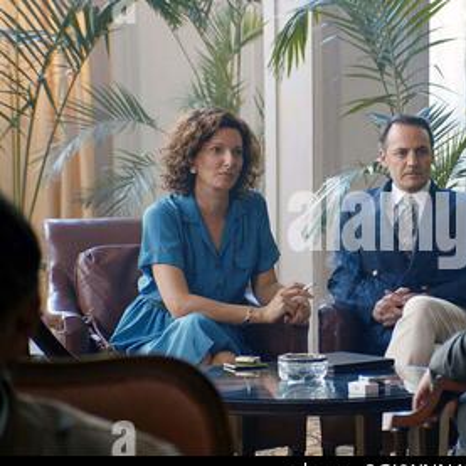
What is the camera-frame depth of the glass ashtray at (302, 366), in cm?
350.4
